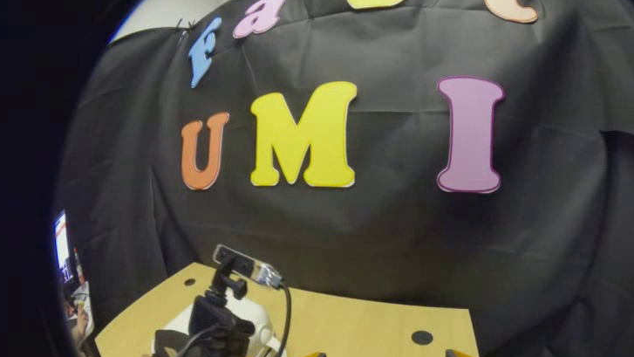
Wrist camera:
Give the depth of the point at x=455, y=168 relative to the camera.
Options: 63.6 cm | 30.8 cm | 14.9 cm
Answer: 63.6 cm
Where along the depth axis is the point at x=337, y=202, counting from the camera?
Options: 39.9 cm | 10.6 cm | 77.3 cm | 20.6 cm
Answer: 77.3 cm
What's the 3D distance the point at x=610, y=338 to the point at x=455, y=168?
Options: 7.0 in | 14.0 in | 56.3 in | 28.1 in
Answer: 28.1 in
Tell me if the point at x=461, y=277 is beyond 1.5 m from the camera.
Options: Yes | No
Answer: No
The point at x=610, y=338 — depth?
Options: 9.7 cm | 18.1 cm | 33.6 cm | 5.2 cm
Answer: 33.6 cm
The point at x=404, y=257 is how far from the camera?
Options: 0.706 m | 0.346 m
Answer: 0.706 m
